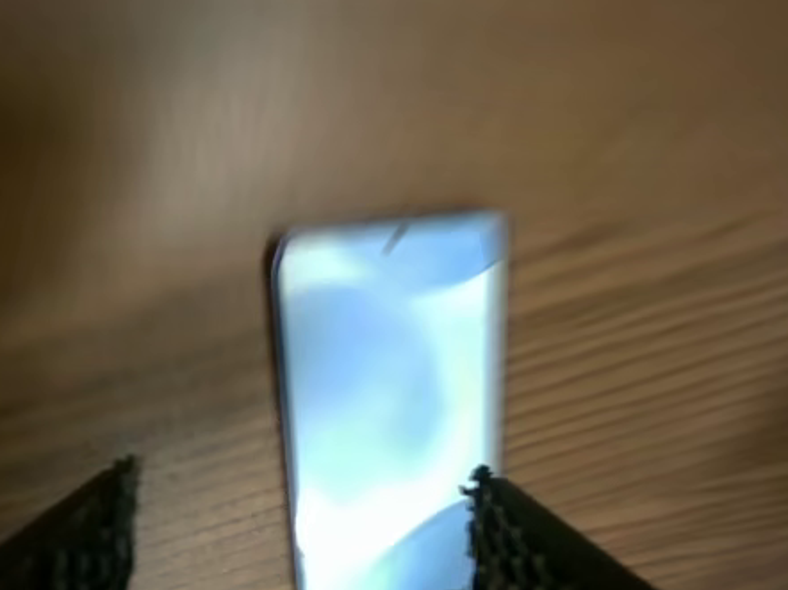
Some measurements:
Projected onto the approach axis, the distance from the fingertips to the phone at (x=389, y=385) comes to 87 mm.
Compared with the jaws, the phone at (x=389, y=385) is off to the right.
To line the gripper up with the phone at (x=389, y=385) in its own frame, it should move 26 mm right and 37 mm down.
